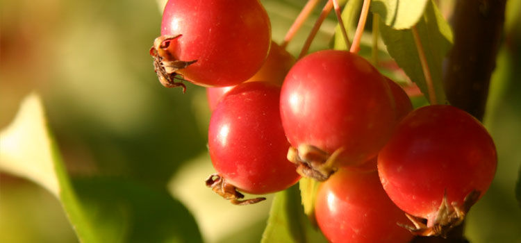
- Quick check: width of the thin twig near (424,66)?
- 0.1 centimeters
- Hey, how wide's the ripe red fruit near (437,165)?
- 2.0 centimeters
- What's the real length of the brown sepal near (442,217), longest dimension?
- 1.2 centimeters
- Estimate the camera's range to the thin twig near (424,66).
- 17.0 centimeters
